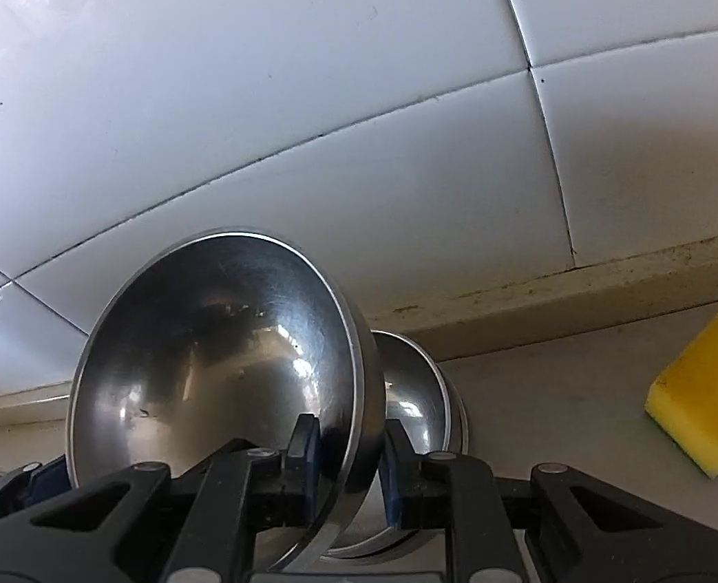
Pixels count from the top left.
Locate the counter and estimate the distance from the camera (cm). (582, 419), 25 cm
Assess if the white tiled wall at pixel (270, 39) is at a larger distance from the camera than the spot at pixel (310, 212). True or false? false
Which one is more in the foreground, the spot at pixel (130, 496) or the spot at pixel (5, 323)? spot at pixel (130, 496)
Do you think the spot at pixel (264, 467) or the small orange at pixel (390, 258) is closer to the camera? small orange not visible
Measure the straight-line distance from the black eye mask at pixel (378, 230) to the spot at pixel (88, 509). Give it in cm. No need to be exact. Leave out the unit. not in view
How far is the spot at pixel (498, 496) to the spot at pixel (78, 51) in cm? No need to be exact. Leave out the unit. 20
